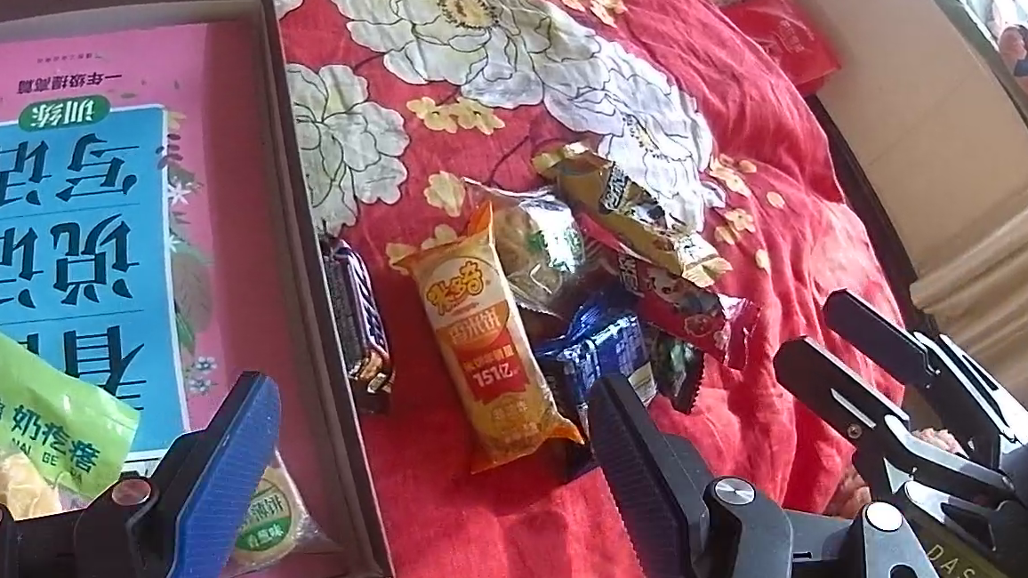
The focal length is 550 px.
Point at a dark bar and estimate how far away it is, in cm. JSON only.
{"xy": [356, 317], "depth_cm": 20.2}
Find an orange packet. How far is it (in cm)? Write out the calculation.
Pixel: (495, 340)
Edge pixels: (446, 242), (527, 454)
Size in pixels = sqrt((527 - 446)**2 + (454 - 242)**2) = 227 px
Actual size ~ 9.0 cm
Depth = focal length * actual size / size in pixels = 550 * 9.0 / 227 = 21.8 cm
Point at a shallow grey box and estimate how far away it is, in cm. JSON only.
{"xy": [307, 251], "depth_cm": 21.1}
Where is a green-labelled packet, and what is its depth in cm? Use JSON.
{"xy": [40, 419], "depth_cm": 15.2}
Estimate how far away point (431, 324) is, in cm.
23.5
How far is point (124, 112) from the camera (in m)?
0.237
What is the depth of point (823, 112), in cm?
134.1
